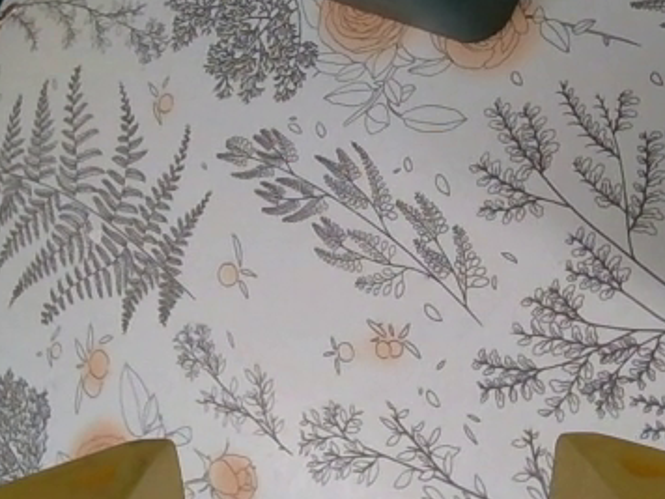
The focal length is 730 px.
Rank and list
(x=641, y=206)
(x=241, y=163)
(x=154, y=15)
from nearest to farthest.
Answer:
1. (x=641, y=206)
2. (x=241, y=163)
3. (x=154, y=15)

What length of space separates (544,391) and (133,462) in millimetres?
132

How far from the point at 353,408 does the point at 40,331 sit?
0.14 m

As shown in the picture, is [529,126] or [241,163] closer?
[529,126]

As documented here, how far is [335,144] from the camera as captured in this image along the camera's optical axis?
0.23 metres

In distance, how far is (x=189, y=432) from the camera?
0.25m

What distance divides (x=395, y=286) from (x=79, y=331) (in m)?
0.14

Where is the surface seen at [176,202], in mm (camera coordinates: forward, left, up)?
(266, 56, 17)

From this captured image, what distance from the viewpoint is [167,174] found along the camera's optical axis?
0.27m

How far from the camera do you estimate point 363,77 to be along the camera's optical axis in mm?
231

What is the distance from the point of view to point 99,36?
0.30m

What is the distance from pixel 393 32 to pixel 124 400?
0.524ft

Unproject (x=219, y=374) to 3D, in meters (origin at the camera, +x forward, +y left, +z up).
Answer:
(0.247, 0.037, -0.041)

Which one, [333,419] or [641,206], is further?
[333,419]

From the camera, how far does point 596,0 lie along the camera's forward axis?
19.4 centimetres

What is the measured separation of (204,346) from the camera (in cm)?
25.2

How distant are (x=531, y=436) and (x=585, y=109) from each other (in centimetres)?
8.8

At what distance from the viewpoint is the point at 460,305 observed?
205 mm

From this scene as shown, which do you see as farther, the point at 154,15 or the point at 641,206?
the point at 154,15

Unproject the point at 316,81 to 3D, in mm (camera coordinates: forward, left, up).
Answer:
(240, 5, 56)

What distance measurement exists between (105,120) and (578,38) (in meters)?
0.19

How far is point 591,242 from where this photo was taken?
0.619 feet

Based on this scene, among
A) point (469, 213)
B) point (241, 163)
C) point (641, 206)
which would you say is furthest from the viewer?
point (241, 163)
